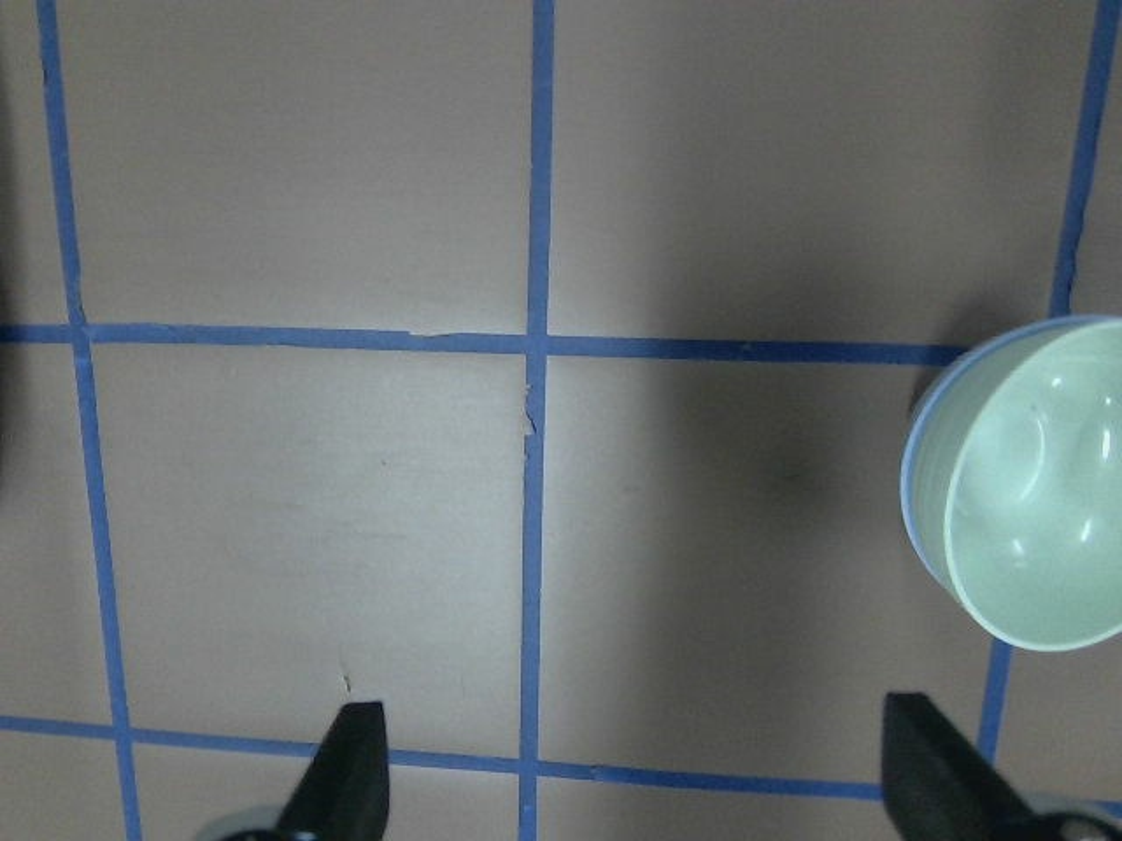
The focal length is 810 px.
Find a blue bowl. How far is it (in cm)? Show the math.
Pixel: (917, 500)
Opposite edges: (1010, 332), (1010, 643)
Apparent span = 643 − 332 = 311 px
True span ≈ 12.4 cm
Depth = focal length × true span / apparent span = 810 × 12.4 / 311 = 32.3 cm
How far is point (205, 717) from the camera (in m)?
0.468
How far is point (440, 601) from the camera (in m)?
0.437
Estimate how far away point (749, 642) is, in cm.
42.4
